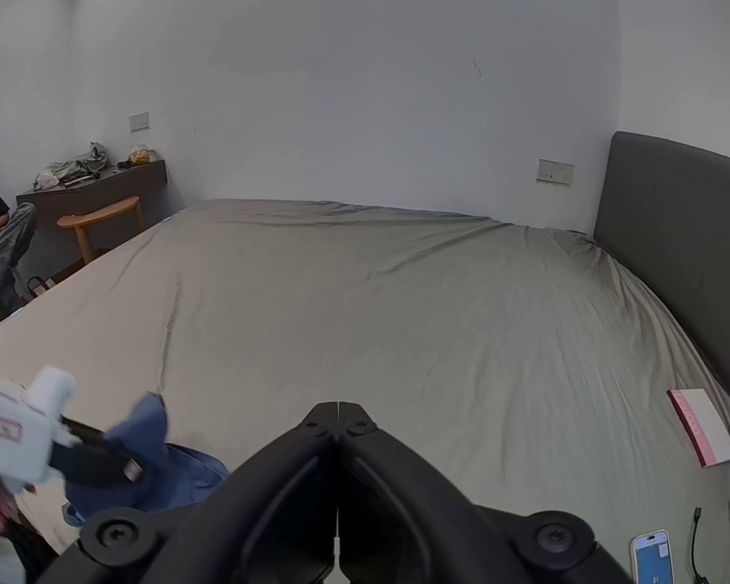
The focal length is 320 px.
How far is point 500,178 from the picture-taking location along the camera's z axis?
1.249 m

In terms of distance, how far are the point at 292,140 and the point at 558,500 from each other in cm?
152.3

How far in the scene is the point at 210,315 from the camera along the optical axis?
679 millimetres

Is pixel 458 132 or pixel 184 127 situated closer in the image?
pixel 458 132

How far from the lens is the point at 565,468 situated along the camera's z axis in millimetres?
381

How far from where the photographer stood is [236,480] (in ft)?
0.209

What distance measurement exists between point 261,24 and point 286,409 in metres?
1.536

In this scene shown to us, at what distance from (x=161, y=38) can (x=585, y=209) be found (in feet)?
7.642

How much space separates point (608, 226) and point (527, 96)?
64.4 cm

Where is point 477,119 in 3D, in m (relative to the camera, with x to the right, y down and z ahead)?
(0.482, -0.705, 1.141)

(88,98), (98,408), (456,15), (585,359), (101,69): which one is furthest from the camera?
(88,98)

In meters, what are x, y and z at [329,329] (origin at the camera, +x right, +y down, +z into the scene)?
(-0.074, 0.079, 0.667)

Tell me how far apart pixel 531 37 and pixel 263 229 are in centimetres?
136.8

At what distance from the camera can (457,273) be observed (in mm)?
893

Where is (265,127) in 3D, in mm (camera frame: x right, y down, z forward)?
(-456, -770, 1303)

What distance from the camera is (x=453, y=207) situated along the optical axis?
4.445 feet

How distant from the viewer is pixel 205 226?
46.08 inches

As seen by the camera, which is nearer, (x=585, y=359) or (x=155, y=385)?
(x=155, y=385)

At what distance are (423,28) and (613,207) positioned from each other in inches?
42.56

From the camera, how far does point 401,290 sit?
80.9 cm

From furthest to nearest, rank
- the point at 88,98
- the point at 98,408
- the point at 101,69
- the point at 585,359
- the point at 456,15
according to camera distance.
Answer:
1. the point at 88,98
2. the point at 101,69
3. the point at 456,15
4. the point at 585,359
5. the point at 98,408

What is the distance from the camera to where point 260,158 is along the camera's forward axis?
1.387 meters

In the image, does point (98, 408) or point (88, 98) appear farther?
point (88, 98)
